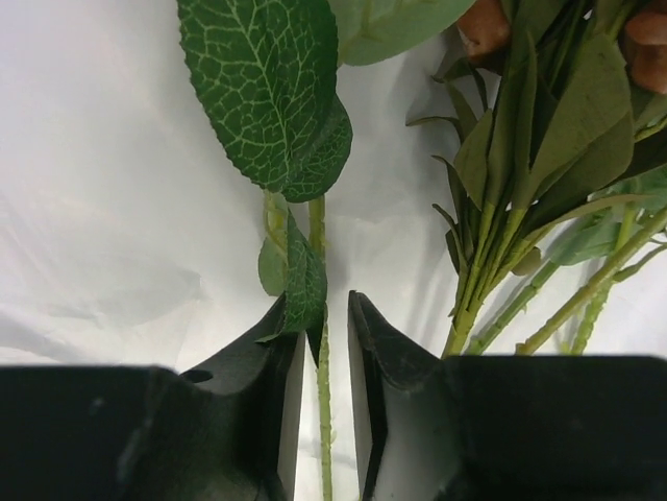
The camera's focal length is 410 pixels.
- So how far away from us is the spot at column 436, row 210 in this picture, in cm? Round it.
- 15 centimeters from the camera.
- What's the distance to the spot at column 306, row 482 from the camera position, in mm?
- Roughly 208 millimeters.
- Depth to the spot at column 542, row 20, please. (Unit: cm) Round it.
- 10 centimeters.
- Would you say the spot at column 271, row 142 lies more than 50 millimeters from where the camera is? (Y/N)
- Y.
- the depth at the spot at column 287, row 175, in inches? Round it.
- Looks like 4 inches.
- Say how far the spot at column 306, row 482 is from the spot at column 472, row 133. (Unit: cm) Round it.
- About 19 centimeters, straight-line.
